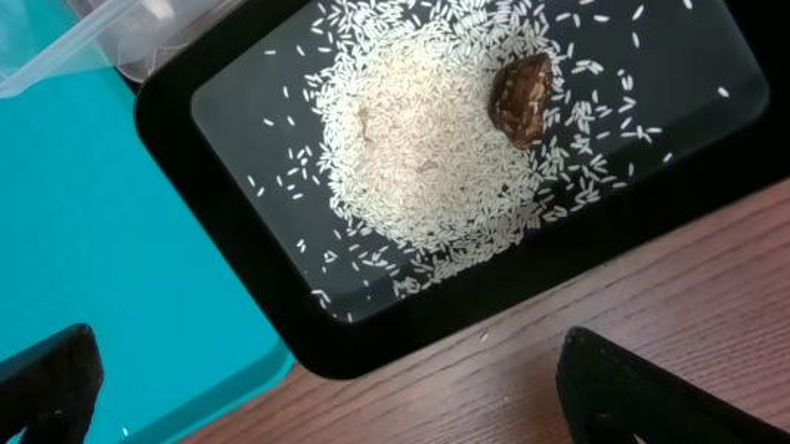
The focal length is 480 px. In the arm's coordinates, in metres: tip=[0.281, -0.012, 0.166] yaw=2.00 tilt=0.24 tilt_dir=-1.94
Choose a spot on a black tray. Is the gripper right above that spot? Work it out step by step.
Black tray: at (341, 348)
Going straight down, the gripper lands at: (383, 162)
Error right in the image ≈ -0.020 m
Error up in the image ≈ -0.108 m
Image right, in the arm's axes = (cos(yaw), sin(yaw)) = (cos(2.00), sin(2.00)) = (-0.416, 0.909)
Image up, in the arm's axes = (-sin(yaw), cos(yaw)) = (-0.909, -0.416)
Move = error right × image right + error up × image up = -0.020 × (-0.416, 0.909) + (-0.108) × (-0.909, -0.416) = (0.106, 0.027) m
New position = tip + move = (0.281, -0.012) + (0.106, 0.027) = (0.387, 0.015) m
Length of the move = √(0.106² + 0.027²) = 0.109 m
Lined up (within 0.02 m)? 0.109 ≥ 0.02, so no
